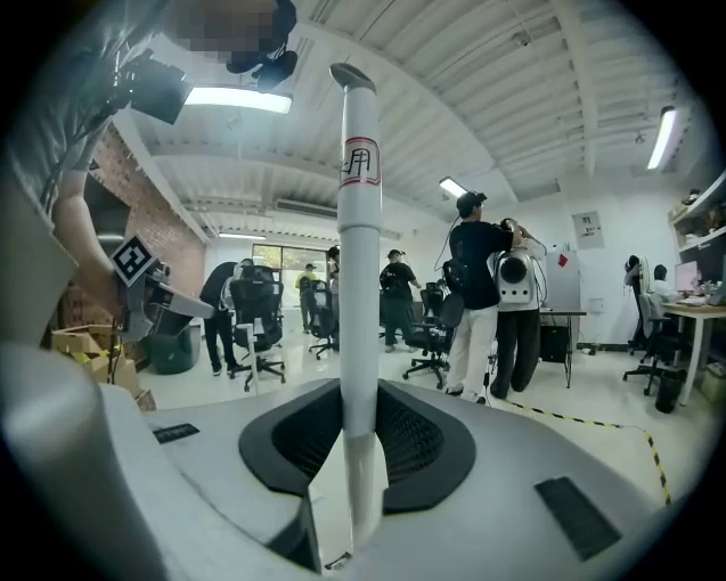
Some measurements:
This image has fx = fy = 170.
<question>Could you check which is nearer to the camera, the spot at [474, 337] or the spot at [445, 147]?</question>
<answer>spot at [474, 337]</answer>
<question>Could you check which is nearer to the camera, the spot at [312, 211] or the spot at [467, 245]?</question>
<answer>spot at [467, 245]</answer>
<question>Could you check which is nearer to the camera, the spot at [329, 162] or the spot at [495, 300]?</question>
<answer>spot at [495, 300]</answer>
<question>How far is the spot at [315, 371] from where the picture was taken? (Unit: feet) Just the number.</question>
<answer>7.3</answer>
<question>Can you estimate how far the spot at [495, 300] is from the spot at [329, 162]? (Unit: feet) Just the number.</question>
<answer>10.0</answer>
